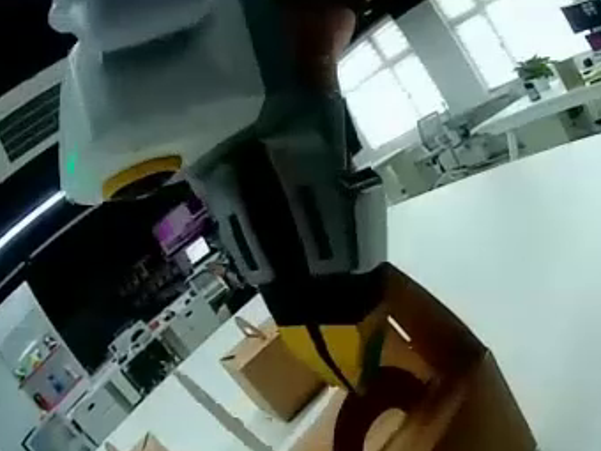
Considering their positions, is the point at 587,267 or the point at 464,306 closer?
the point at 587,267

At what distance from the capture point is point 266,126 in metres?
0.143

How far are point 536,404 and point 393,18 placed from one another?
5517mm

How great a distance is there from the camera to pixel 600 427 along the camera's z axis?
0.588 ft

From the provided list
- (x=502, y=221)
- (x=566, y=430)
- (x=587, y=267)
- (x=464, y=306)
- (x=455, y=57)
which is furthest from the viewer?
(x=455, y=57)

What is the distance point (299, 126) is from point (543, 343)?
0.332 meters

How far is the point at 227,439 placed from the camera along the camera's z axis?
549mm

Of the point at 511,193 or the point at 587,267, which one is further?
the point at 511,193

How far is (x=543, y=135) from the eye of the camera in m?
2.685

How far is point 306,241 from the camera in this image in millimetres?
150

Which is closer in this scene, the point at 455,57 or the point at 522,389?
the point at 522,389

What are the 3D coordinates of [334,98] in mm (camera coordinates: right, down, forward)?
(12, -50, 142)

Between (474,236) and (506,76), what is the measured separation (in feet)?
14.495

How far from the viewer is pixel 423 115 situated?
5029mm

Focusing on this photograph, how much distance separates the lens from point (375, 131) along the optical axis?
18.639 ft

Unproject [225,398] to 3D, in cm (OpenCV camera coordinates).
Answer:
(-17.1, 35.0, 71.4)

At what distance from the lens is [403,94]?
5.099 metres

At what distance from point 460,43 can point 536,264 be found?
15.742 ft

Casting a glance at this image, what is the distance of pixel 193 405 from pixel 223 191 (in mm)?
800

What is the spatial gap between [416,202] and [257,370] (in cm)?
93.3

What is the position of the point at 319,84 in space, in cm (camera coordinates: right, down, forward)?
(0.5, -5.6, 14.0)

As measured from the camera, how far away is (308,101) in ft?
0.448

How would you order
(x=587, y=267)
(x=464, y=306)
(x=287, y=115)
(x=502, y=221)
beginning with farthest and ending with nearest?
(x=502, y=221) > (x=464, y=306) > (x=587, y=267) > (x=287, y=115)
